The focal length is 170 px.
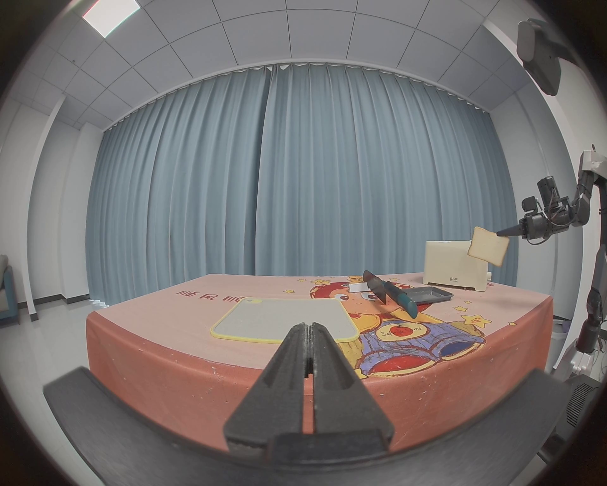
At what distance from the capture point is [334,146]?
4.035ft

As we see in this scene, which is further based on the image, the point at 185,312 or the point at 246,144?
the point at 246,144

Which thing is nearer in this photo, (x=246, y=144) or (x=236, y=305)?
(x=236, y=305)

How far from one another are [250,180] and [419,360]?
1.36m

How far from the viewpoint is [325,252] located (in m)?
1.23

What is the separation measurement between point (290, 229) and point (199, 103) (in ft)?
5.79

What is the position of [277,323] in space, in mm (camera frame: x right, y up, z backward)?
(-49, -152, -286)

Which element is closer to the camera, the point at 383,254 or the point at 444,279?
the point at 444,279

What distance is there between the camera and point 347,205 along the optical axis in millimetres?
1226

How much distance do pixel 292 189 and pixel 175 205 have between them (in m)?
1.09

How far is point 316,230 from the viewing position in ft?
4.03

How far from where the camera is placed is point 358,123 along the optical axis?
122.6cm

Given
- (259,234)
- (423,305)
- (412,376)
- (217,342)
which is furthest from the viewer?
(259,234)

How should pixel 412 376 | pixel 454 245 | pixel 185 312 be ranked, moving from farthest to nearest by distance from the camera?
pixel 454 245 → pixel 185 312 → pixel 412 376

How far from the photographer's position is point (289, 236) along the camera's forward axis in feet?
4.04

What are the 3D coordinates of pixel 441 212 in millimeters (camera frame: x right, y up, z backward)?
(1239, 270, -1196)

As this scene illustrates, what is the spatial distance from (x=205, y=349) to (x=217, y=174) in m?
1.41

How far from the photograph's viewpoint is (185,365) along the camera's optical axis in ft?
0.48

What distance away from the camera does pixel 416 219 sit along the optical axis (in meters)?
1.22

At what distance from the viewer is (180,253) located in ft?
4.15

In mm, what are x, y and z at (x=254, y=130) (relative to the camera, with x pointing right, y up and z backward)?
(-422, 971, -1228)

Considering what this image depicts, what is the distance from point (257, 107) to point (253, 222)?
1102mm

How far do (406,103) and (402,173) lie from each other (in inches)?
34.01
